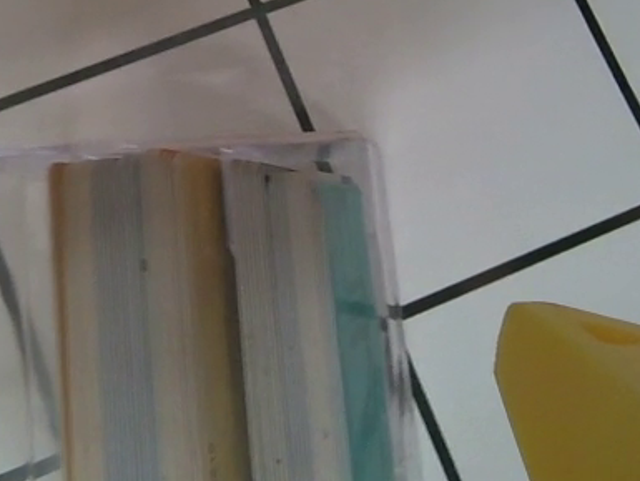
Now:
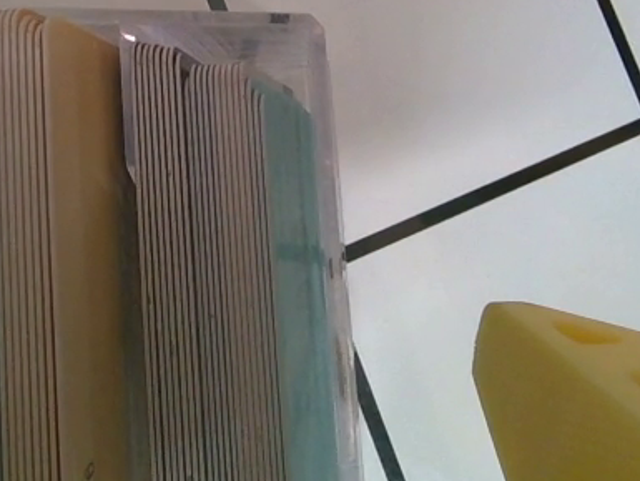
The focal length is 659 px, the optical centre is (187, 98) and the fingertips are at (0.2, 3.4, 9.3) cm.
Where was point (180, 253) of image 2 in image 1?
[267, 305]
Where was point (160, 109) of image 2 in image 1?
[251, 203]
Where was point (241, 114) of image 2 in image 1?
[308, 203]
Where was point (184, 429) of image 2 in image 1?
[274, 426]
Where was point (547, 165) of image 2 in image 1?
[585, 234]
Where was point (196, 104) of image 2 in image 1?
[276, 198]
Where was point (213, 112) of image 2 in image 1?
[288, 203]
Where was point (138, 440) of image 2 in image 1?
[243, 432]
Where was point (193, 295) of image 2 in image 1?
[278, 334]
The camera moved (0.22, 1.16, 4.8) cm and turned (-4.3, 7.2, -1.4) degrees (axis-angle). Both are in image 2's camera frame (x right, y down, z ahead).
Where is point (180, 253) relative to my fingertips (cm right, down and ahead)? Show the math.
In image 1: (267, 305)
Lens distortion: small
With the camera's turn undone = (267, 305) rotated by (4.3, -7.2, 1.4) degrees = (179, 251)
Disparity in y = 251 − 253 = -2 px, too small to triangulate
Estimated depth ≈ 7.5 cm
Right of the camera = (x − centre x) × depth ÷ focal length = (180 − 187) × 7.5 ÷ 659 = -0.1 cm
Down from the camera = (y − centre y) × depth ÷ focal length = (253 − 98) × 7.5 ÷ 659 = 1.8 cm
Offset = (right, down, depth) − fingertips = (-0.1, 1.8, 7.5) − (0.2, 3.4, 9.3) = (-0.3, -1.6, -1.8) cm
Between the fingers? no
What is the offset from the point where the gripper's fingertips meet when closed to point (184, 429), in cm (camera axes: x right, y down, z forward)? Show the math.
In image 1: (274, 426)
Lens distortion: small
With the camera's turn undone = (274, 426) rotated by (4.3, -7.2, 1.4) degrees = (182, 365)
Disparity in y = 365 − 429 = -64 px
Pixels from centre = 365 − 98 = 267 px
Depth = (focal length × move down − pixels from centre × move ahead) ÷ disparity = (659 × 1.16 − 267 × 4.8) ÷ (-64) = (764.44 − 1281.6) ÷ (-64) = -517.16 ÷ (-64) = 8.1 cm
Right of the camera = (x − centre x) × depth ÷ focal length = (184 − 187) × 8.1 ÷ 659 = 0.0 cm
Down from the camera = (y − centre y) × depth ÷ focal length = (429 − 98) × 8.1 ÷ 659 = 4.1 cm
Offset = (right, down, depth) − fingertips = (0.0, 4.1, 8.1) − (0.2, 3.4, 9.3) = (-0.2, 0.7, -1.2) cm
Between the fingers? yes
